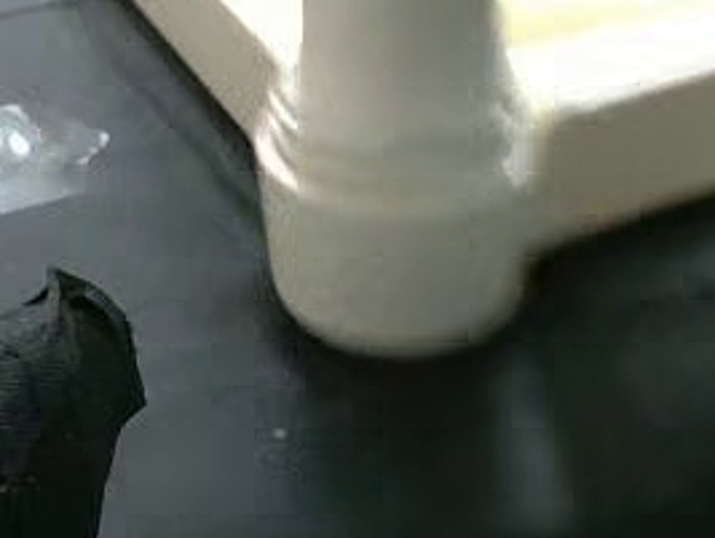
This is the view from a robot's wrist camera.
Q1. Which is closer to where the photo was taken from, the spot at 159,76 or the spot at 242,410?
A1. spot at 242,410

